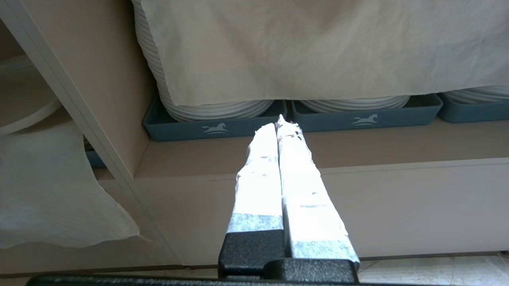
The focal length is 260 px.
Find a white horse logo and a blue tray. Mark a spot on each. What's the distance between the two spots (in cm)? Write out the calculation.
White horse logo: at (212, 130), depth ~ 44.2 cm
Blue tray: at (418, 112), depth ~ 42.7 cm
Gap across the image ~ 34.6 cm
Depth gap = 44.2 - 42.7 = 1.5 cm
Total distance = sqrt(gap across the image**2 + depth gap**2) = sqrt(34.6**2 + 1.5**2) = 34.6 cm
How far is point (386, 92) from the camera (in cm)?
40.0
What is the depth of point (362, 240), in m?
0.540
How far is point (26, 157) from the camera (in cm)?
39.1
